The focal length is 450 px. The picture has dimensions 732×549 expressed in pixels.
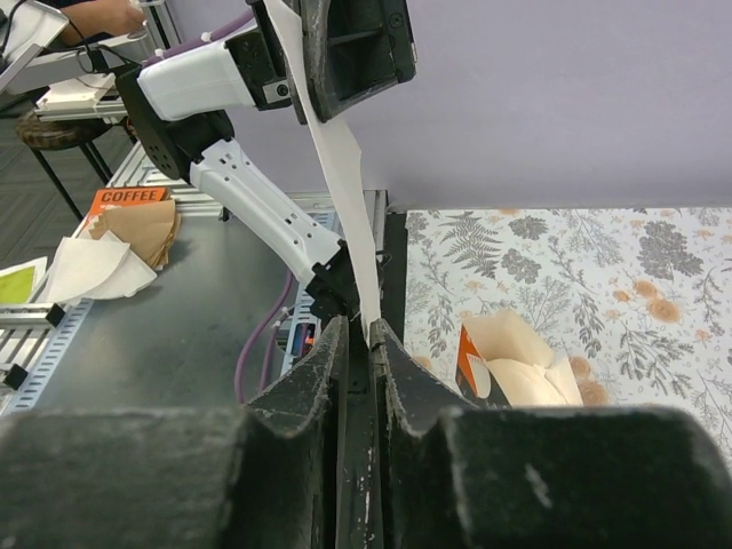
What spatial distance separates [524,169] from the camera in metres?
0.788

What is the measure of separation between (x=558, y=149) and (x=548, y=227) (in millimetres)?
135

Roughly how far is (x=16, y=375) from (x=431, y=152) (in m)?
0.717

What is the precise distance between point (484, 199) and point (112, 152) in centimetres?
225.2

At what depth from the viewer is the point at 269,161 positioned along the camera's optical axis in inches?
32.11

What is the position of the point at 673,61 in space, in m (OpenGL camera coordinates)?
(0.441, 0.307, -0.633)

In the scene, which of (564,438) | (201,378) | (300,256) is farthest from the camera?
(201,378)

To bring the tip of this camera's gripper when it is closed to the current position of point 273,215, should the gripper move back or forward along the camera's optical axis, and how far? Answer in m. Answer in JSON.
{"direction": "forward", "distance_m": 0.371}

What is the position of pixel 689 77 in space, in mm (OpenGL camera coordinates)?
(475, 290, -648)

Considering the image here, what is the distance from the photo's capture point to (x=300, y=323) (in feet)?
2.157

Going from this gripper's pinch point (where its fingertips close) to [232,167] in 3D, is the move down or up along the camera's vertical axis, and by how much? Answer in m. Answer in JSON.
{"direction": "up", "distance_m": 0.144}

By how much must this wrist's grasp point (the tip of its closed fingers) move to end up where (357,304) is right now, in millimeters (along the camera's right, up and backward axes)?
(-6, -16, -377)

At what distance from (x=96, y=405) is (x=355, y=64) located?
0.598m

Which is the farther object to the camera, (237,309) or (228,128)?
(237,309)

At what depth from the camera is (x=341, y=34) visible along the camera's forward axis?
186 mm

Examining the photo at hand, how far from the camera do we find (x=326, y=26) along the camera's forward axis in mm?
159

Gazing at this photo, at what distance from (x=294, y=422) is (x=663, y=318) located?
0.684m

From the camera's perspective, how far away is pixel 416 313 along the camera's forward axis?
65.0 cm

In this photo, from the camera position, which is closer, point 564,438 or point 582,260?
point 564,438

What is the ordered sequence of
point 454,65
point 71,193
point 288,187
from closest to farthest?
point 454,65 < point 288,187 < point 71,193

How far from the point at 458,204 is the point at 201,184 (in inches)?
19.65

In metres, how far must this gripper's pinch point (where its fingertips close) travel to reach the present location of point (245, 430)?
0.116

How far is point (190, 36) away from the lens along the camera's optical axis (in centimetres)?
65.6

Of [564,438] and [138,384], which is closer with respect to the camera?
[564,438]

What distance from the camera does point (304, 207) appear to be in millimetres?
832

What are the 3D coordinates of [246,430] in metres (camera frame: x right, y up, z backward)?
(-0.009, -0.012, -0.033)

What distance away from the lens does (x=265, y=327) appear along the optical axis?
0.653 m
